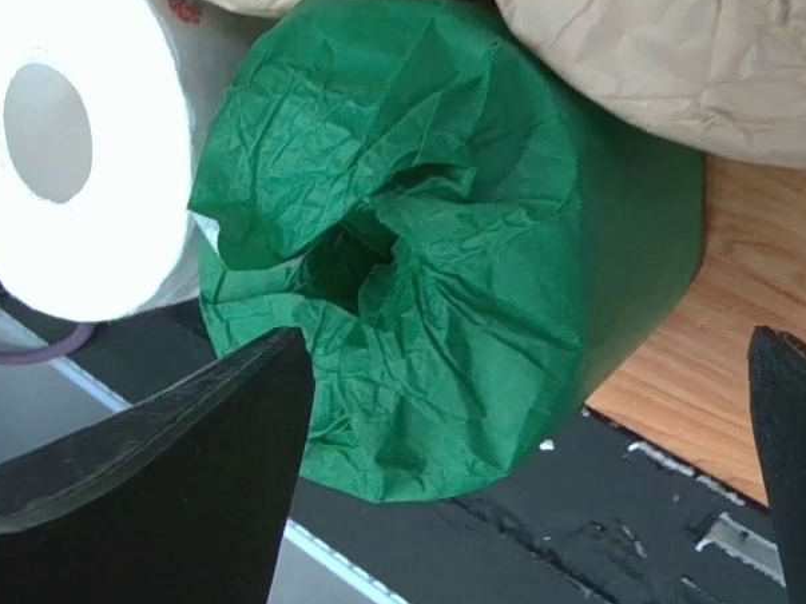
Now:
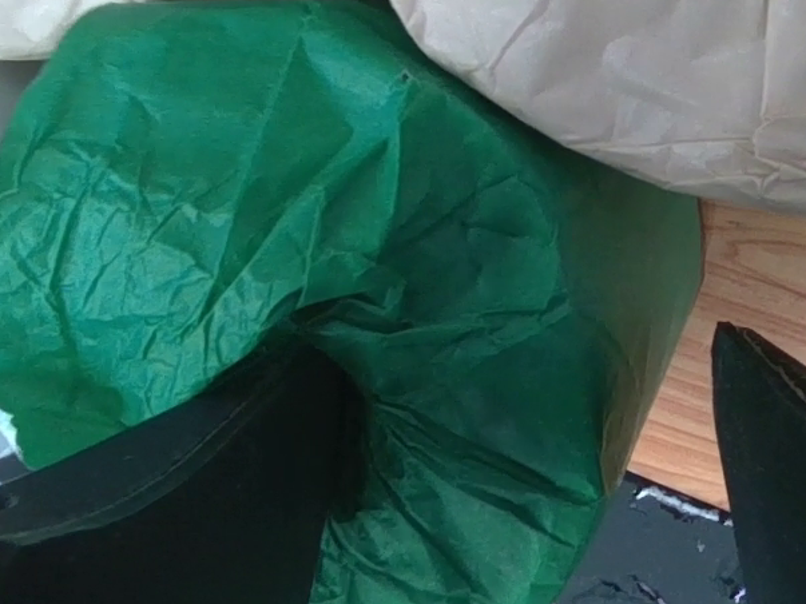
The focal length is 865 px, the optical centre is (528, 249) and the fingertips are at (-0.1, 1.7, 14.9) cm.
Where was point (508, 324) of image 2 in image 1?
[537, 209]
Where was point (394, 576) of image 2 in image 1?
[430, 402]
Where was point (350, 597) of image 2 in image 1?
[399, 415]
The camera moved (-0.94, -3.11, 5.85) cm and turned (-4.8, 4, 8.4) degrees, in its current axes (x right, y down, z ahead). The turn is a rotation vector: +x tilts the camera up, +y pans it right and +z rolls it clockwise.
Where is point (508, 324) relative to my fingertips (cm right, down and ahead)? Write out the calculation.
Same point in image 1: (537, 209)
Lens distortion: small
Corrected for the turn = (537, 209) rotated by (4.8, -4, -8.4) degrees = (465, 140)
Disparity in y = 140 − 324 = -184 px
Pixels from centre = 140 − 249 = -109 px
Depth = (focal length × move down − pixels from centre × move ahead) ÷ disparity = (865 × (-3.11) − (-109) × 5.85) ÷ (-184) = (-2690.15 − (-637.65)) ÷ (-184) = -2052.5 ÷ (-184) = 11.2 cm
Right of the camera = (x − centre x) × depth ÷ focal length = (508 − 528) × 11.2 ÷ 865 = -0.3 cm
Down from the camera = (y − centre y) × depth ÷ focal length = (324 − 249) × 11.2 ÷ 865 = 1.0 cm
Offset = (right, down, depth) − fingertips = (-0.3, 1.0, 11.2) − (-0.1, 1.7, 14.9) = (-0.2, -0.7, -3.7) cm
Between the fingers? no
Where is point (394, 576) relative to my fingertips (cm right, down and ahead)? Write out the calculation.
Same point in image 1: (430, 402)
Lens distortion: small
Corrected for the turn = (430, 402) rotated by (4.8, -4, -8.4) degrees = (388, 347)
Disparity in y = 347 − 576 = -229 px
Pixels from centre = 347 − 249 = 98 px
Depth = (focal length × move down − pixels from centre × move ahead) ÷ disparity = (865 × (-3.11) − 98 × 5.85) ÷ (-229) = (-2690.15 − 573.3) ÷ (-229) = -3263.45 ÷ (-229) = 14.3 cm
Right of the camera = (x − centre x) × depth ÷ focal length = (394 − 528) × 14.3 ÷ 865 = -2.2 cm
Down from the camera = (y − centre y) × depth ÷ focal length = (576 − 249) × 14.3 ÷ 865 = 5.4 cm
Offset = (right, down, depth) − fingertips = (-2.2, 5.4, 14.3) − (-0.1, 1.7, 14.9) = (-2.1, 3.7, -0.6) cm
Between the fingers? maybe
